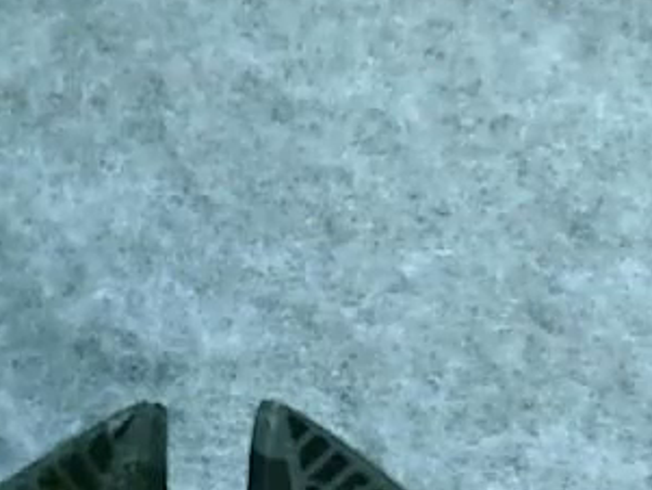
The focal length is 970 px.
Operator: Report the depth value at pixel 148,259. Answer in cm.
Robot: approximately 15.0 cm
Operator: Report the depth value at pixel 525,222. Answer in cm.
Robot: approximately 16.9 cm
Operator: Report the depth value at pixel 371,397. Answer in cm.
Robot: approximately 15.5 cm
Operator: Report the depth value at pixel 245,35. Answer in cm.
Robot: approximately 16.3 cm
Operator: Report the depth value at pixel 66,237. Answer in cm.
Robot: approximately 14.7 cm
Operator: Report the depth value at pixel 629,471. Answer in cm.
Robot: approximately 16.4 cm
